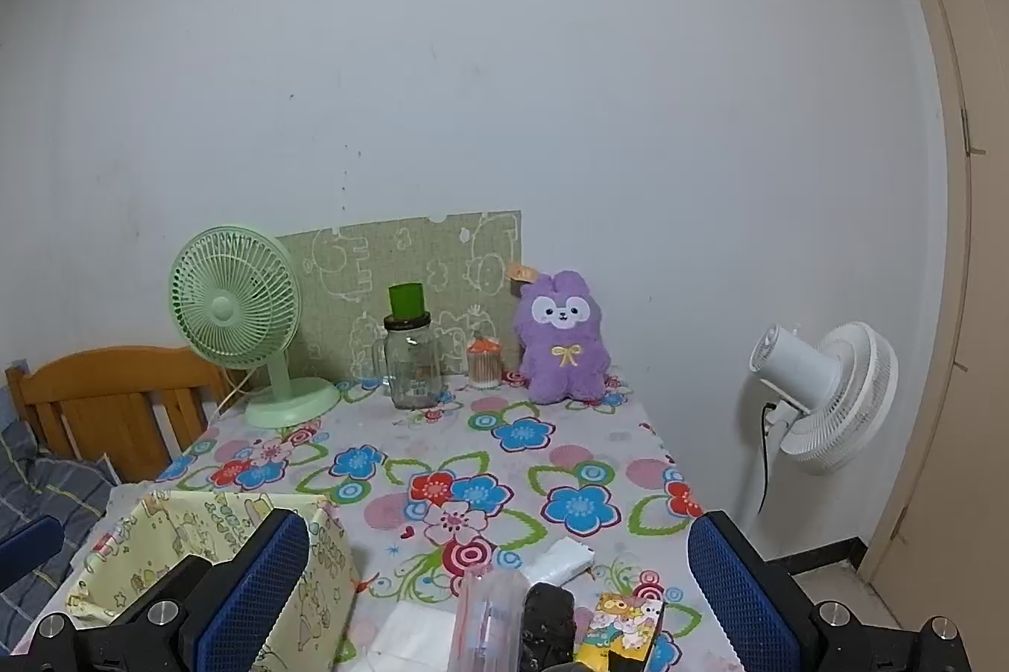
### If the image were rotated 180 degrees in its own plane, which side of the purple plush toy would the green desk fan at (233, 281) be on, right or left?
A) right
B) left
A

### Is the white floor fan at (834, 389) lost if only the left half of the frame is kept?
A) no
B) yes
B

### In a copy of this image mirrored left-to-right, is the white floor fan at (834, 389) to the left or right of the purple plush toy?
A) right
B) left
B

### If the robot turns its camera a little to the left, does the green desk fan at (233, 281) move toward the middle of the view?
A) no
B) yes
B

